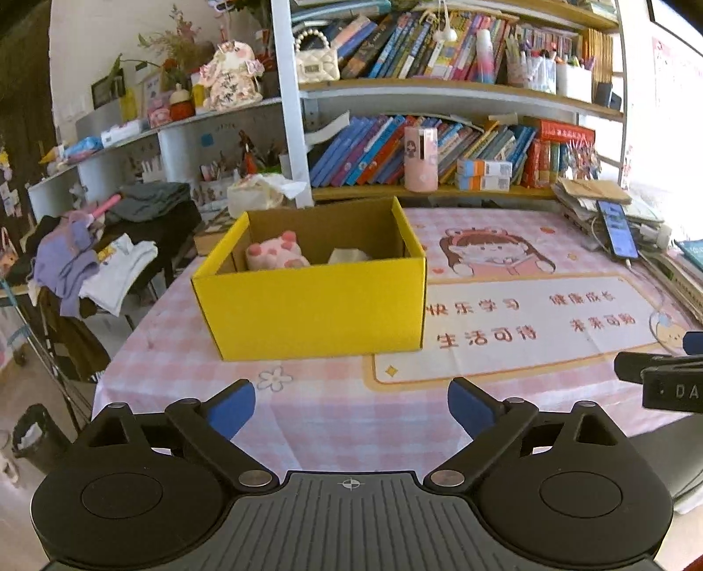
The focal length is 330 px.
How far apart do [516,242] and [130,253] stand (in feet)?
2.75

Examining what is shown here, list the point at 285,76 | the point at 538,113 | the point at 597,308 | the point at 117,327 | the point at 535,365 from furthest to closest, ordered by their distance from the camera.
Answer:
the point at 117,327 > the point at 538,113 > the point at 285,76 > the point at 597,308 > the point at 535,365

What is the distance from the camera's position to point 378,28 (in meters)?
0.60

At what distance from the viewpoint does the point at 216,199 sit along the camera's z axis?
0.92 metres

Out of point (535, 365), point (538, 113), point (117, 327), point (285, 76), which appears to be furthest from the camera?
point (117, 327)

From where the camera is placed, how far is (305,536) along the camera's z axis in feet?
0.15

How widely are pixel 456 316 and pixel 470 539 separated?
39.0 cm

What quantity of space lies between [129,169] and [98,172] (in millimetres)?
158

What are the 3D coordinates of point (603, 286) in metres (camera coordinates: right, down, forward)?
(0.434, -0.031, 0.447)

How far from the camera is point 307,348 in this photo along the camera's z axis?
359mm

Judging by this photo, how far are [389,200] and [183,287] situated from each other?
1.272ft

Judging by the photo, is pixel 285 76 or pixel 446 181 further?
pixel 446 181

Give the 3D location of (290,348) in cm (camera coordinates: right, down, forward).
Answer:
(-7.1, 4.9, 35.9)

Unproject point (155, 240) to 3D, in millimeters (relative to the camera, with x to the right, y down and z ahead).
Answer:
(-471, -150, 668)

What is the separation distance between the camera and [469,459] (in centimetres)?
6.5

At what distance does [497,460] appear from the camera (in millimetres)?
65

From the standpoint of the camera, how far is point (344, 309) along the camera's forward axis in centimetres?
33.0

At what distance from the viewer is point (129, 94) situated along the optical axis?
81.1 cm

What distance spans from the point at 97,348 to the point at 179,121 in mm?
686

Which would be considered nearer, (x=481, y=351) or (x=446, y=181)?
(x=481, y=351)

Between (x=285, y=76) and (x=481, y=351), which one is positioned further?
(x=285, y=76)

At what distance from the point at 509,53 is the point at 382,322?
798 millimetres

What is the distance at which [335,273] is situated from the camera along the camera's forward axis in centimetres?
30.6
